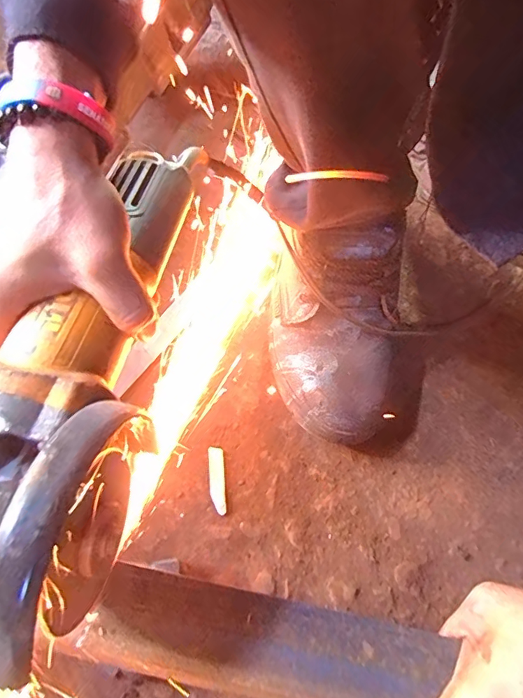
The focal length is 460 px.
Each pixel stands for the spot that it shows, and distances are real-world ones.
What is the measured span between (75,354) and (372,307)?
9.94 inches

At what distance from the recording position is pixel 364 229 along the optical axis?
355mm

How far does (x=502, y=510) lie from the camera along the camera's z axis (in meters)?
0.386

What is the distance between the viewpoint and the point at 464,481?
393 mm

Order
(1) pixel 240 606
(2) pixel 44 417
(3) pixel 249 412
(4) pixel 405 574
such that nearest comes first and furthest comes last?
(2) pixel 44 417
(1) pixel 240 606
(4) pixel 405 574
(3) pixel 249 412

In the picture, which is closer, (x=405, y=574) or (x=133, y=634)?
(x=133, y=634)

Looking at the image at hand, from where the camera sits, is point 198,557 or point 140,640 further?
point 198,557

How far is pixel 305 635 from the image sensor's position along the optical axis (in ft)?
0.683

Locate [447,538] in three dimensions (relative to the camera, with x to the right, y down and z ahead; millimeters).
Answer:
(150, 154, 372)

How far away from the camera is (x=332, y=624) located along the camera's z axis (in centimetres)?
21.3

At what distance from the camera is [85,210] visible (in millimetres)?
220

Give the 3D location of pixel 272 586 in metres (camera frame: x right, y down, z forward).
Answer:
(0.008, 0.180, 0.347)

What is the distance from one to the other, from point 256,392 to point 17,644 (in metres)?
0.288

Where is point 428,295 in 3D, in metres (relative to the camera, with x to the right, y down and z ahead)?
(0.174, -0.056, 0.479)

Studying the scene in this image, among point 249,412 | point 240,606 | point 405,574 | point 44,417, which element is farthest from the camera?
point 249,412

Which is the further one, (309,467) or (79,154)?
(309,467)

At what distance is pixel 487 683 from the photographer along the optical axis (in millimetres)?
178

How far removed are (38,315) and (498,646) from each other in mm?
252

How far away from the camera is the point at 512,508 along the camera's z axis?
1.272ft

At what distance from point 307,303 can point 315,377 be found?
0.202 ft

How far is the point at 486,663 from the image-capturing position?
0.604ft

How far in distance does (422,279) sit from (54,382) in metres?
0.399
